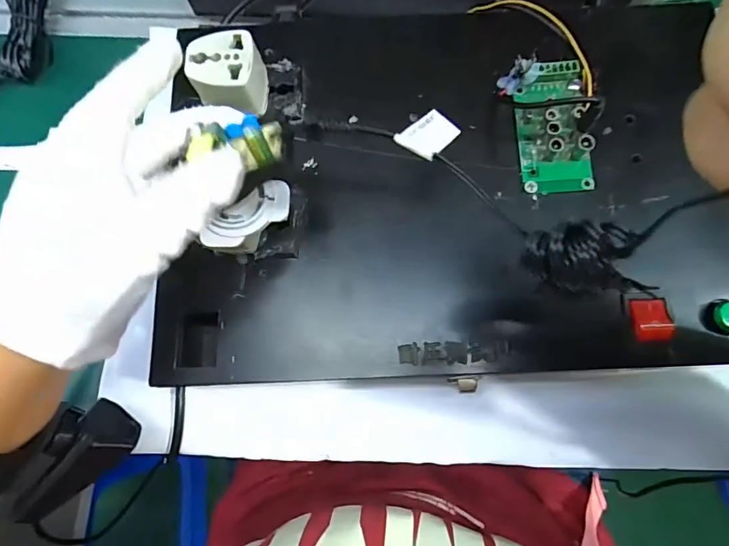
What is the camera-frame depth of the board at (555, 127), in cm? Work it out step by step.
Edges: (547, 61), (560, 192)
Actual span across the line of sight ≈ 7.7 cm
Span in the image = √((560 - 547)² + (192 - 61)²) = 132 px
Focal length ≈ 470 px
Depth = focal length · actual span / span in the image = 470 · 7.7 / 132 = 27.4 cm
